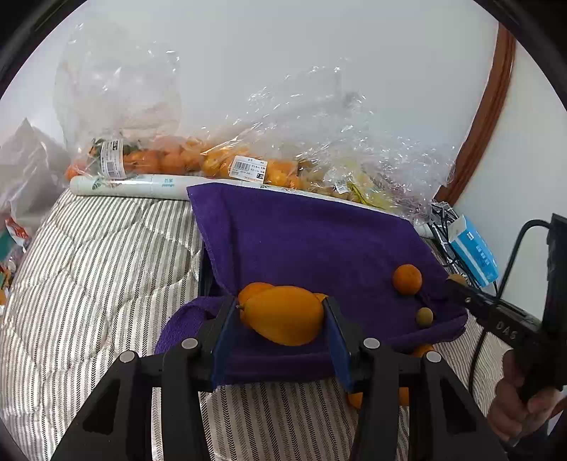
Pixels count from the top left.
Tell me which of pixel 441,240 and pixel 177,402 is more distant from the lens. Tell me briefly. Pixel 441,240 is further.
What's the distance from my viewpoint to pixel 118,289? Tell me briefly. Its depth is about 16.2 cm.
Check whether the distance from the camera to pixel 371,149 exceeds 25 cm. Yes.
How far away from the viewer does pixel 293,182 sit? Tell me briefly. Estimated at 33.7 cm.
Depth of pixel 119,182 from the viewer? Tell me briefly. 22.4 cm from the camera.
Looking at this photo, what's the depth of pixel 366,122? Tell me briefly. The camera is 34.8 cm from pixel 366,122.
